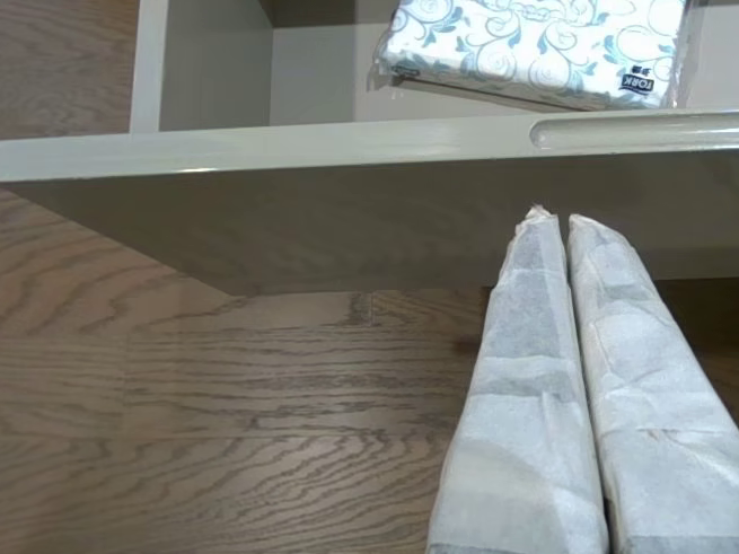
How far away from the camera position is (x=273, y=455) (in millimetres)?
886

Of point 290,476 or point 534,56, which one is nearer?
point 534,56

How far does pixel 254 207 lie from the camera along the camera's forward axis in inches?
13.70

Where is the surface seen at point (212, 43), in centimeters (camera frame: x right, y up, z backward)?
(-8.9, 13.7, -45.0)

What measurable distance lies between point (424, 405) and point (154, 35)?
0.573m

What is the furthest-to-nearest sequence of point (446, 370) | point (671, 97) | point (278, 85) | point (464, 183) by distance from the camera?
point (446, 370) > point (278, 85) > point (671, 97) > point (464, 183)

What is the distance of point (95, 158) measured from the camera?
0.323 m

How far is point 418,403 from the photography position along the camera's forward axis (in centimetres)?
86.5

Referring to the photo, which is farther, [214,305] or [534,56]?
[214,305]

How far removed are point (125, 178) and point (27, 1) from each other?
941 mm

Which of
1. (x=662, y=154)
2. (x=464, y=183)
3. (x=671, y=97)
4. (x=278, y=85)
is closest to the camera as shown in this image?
(x=662, y=154)

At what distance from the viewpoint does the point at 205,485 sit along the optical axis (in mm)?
894

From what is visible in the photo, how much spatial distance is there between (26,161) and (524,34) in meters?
0.309

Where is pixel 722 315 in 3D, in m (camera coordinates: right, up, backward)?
(0.419, -0.046, -0.809)

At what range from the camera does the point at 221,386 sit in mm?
918

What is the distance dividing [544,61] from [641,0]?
81 millimetres

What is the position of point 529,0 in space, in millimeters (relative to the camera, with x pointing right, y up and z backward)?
(110, 189, -486)

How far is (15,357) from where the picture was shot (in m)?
0.982

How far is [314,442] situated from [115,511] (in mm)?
243

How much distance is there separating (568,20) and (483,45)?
60mm

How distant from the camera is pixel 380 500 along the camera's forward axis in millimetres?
848

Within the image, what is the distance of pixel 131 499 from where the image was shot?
90.8cm
